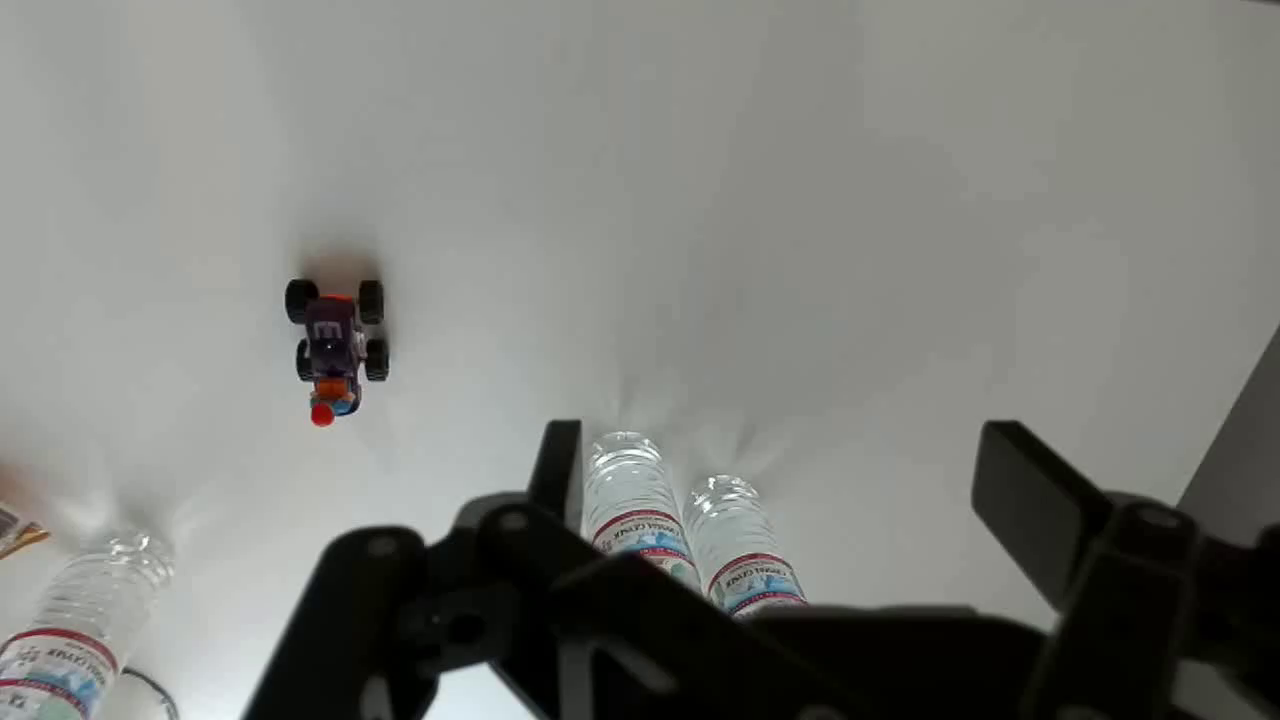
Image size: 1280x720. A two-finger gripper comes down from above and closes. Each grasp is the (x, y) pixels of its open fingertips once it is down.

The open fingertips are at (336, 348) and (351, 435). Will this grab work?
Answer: Yes

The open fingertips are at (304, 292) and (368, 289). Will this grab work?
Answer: Yes

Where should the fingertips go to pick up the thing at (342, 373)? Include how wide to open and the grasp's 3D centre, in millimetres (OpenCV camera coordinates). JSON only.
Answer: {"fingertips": [[298, 327], [379, 330]], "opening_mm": 47, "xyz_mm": [-188, -21, 454]}

